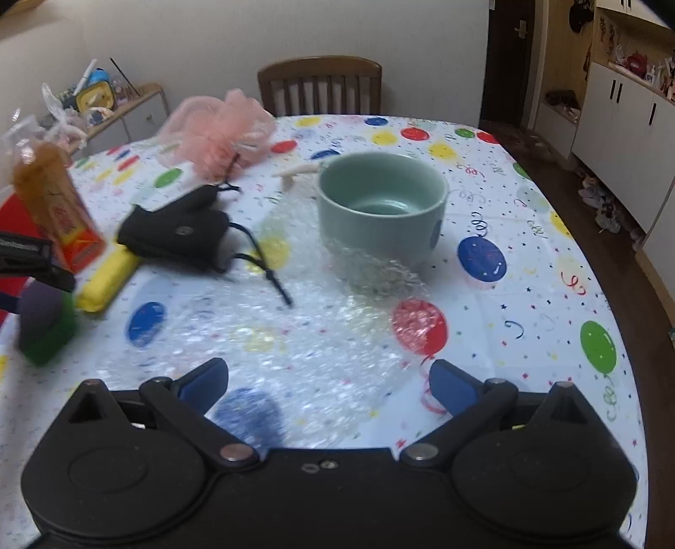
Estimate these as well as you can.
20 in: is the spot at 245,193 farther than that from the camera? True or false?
False.

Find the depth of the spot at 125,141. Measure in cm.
That's 80.3 cm.

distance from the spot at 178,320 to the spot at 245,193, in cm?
My estimate is 17.0 cm.

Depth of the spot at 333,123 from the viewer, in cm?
Approximately 44.8 cm.

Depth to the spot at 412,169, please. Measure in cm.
Somewhere near 21.3 cm.

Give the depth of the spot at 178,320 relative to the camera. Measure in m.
About 0.217 m.

